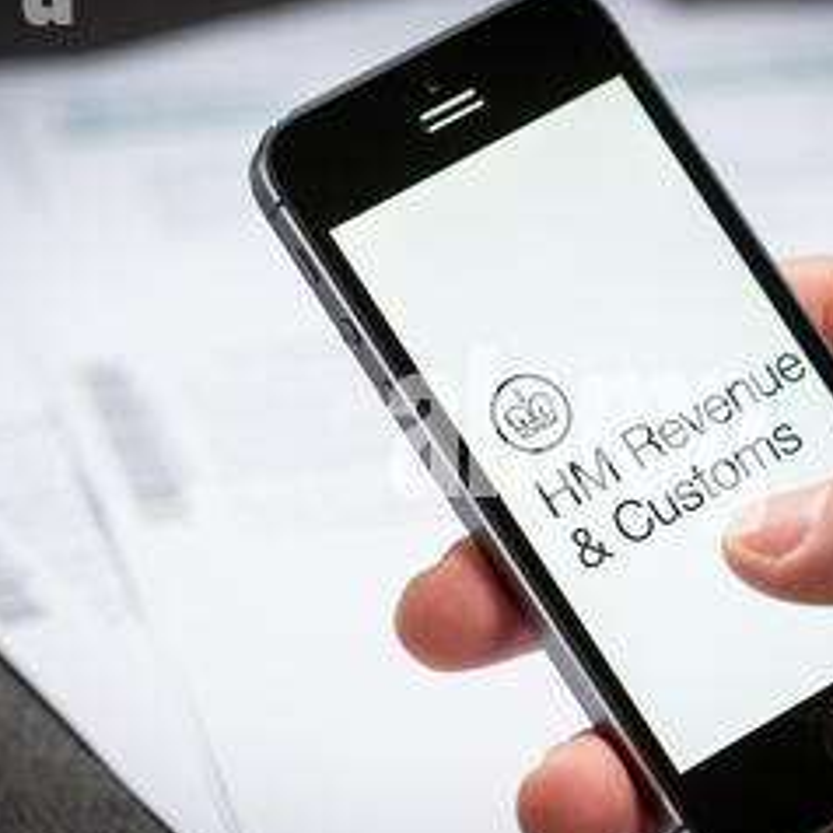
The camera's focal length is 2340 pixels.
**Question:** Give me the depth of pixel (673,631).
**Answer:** approx. 0.318 m

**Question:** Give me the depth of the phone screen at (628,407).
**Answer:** approx. 0.324 m

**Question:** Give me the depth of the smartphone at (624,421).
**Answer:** approx. 0.324 m

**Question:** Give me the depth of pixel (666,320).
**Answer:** approx. 0.330 m

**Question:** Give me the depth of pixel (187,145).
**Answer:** approx. 0.430 m

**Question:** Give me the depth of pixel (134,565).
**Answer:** approx. 0.356 m

